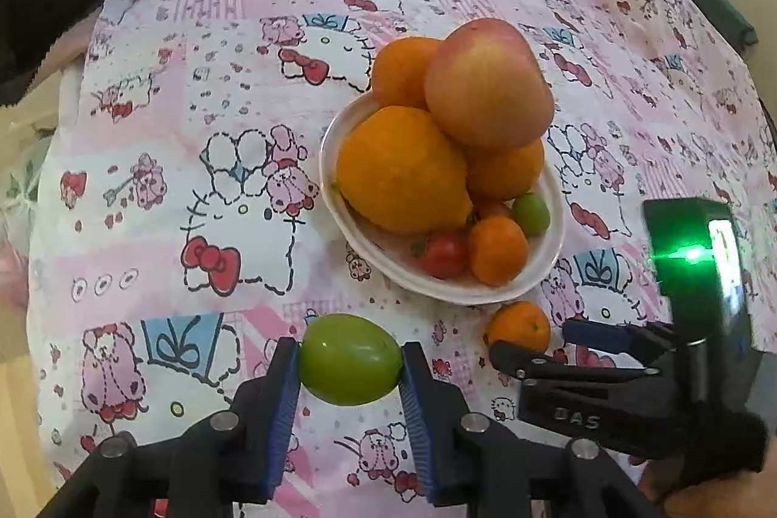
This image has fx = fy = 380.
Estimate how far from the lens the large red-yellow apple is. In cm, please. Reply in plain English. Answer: 16.9 cm from the camera.
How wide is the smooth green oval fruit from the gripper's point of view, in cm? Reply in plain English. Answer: Somewhere near 3.1 cm.
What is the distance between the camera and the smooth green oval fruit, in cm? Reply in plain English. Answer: The smooth green oval fruit sits about 10.7 cm away.
